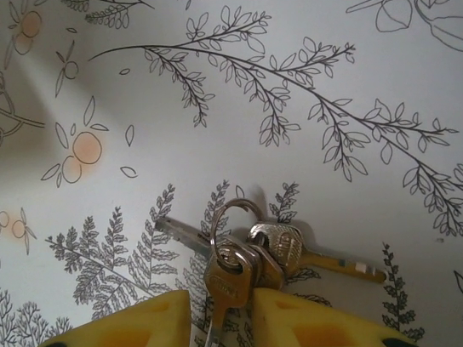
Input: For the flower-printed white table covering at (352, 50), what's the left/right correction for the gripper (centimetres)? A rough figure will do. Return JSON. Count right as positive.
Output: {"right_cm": 4}
